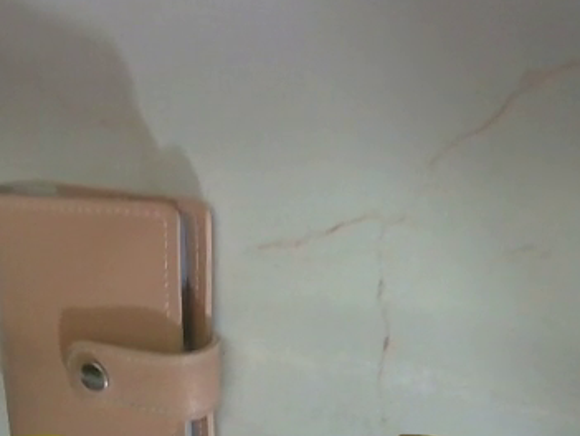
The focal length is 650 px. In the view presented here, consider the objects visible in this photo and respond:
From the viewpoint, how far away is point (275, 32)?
171 millimetres

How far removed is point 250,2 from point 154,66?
35mm

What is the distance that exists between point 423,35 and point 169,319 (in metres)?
0.101

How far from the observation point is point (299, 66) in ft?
0.560

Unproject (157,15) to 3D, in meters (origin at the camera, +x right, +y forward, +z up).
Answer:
(-0.038, 0.182, 0.057)

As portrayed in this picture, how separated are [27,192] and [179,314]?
65mm

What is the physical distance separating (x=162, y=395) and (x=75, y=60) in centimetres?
10.5

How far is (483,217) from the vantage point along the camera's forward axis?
162 millimetres

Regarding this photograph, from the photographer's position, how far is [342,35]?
165 millimetres

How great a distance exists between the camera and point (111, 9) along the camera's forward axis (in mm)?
187

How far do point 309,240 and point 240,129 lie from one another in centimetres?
3.6

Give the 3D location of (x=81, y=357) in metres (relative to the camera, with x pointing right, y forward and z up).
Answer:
(-0.063, 0.189, -0.042)

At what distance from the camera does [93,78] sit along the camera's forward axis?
0.195m

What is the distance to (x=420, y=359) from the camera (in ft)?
0.578

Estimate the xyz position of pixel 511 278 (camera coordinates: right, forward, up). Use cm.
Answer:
(5.3, 16.3, -1.5)

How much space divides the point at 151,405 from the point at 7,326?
5.7cm

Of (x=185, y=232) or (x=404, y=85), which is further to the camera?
(x=185, y=232)

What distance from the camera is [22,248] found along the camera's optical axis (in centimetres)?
19.3

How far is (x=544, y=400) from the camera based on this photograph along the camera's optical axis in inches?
6.55

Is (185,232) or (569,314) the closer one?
(569,314)
